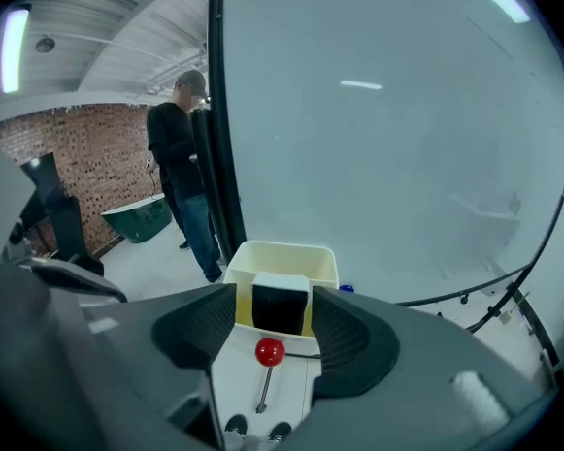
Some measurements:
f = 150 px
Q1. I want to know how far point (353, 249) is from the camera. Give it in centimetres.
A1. 18.1cm

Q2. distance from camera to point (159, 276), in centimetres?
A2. 124.6cm

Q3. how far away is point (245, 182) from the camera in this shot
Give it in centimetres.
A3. 15.3cm

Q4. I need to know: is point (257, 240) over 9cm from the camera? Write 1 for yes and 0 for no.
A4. 1

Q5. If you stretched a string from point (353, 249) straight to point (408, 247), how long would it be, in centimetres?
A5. 7.8cm

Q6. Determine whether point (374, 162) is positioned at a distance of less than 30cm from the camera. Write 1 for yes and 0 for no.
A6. 1

